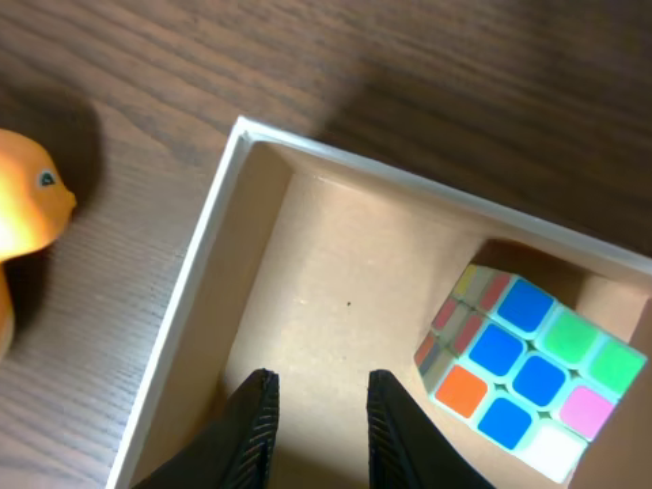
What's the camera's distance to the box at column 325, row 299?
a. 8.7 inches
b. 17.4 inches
a. 8.7 inches
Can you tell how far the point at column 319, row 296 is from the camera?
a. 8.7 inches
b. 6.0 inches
a. 8.7 inches
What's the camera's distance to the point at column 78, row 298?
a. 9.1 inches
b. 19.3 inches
a. 9.1 inches
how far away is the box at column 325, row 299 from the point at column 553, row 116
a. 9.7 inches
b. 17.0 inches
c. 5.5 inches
c. 5.5 inches
